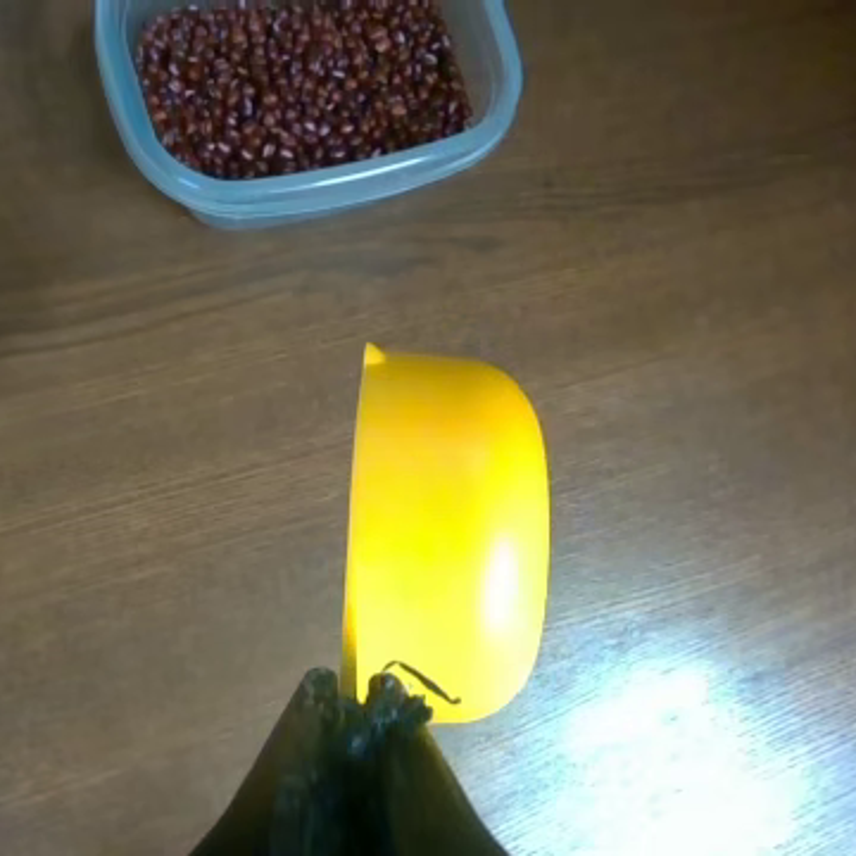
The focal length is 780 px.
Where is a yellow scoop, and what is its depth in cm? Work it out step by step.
Pixel: (448, 562)
Edge pixels: (351, 530), (548, 541)
Size in the image = √((548 - 351)² + (541 - 530)²) = 197 px
True size ≈ 2.6 cm
Distance = focal length × true size / size in the image = 780 × 2.6 / 197 = 10.3 cm
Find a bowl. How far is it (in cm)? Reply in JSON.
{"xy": [274, 200], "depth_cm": 29.2}
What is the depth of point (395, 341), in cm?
36.3
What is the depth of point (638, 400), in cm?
38.2
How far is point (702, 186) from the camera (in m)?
0.41
